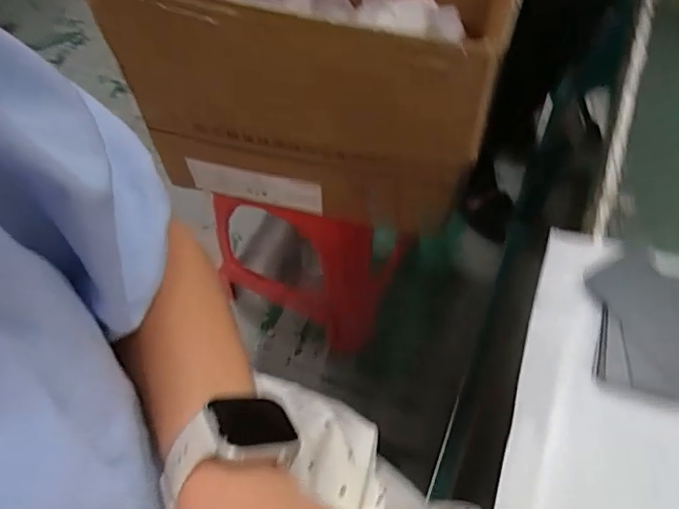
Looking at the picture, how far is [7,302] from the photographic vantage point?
225 millimetres

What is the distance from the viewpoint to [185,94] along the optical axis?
24.87 inches

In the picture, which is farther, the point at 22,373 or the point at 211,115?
the point at 211,115

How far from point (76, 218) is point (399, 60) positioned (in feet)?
1.16

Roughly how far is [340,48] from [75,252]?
13.56 inches

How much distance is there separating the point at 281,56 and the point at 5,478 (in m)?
0.44

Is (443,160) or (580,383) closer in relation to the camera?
(580,383)

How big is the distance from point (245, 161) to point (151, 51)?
0.543 feet

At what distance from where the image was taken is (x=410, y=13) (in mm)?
732

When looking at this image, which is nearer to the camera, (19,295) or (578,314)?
(19,295)

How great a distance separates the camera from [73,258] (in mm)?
248

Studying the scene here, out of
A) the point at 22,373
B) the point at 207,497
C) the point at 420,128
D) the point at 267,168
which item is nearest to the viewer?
the point at 22,373

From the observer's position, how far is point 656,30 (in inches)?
19.91

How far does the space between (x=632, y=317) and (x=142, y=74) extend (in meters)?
0.55

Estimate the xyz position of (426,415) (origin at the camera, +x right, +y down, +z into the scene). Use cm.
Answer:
(15.8, 29.2, 100.0)

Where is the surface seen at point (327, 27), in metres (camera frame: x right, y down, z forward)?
(-0.010, -0.202, 0.497)

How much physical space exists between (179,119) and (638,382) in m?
0.55

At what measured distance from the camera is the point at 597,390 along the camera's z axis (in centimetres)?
34.5

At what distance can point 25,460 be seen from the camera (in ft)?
0.71

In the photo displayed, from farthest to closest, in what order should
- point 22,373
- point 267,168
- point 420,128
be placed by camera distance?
point 267,168 → point 420,128 → point 22,373

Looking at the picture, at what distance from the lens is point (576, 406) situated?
1.127 feet

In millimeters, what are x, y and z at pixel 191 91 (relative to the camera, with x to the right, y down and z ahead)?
(-162, -179, 626)

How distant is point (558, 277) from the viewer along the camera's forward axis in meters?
0.38
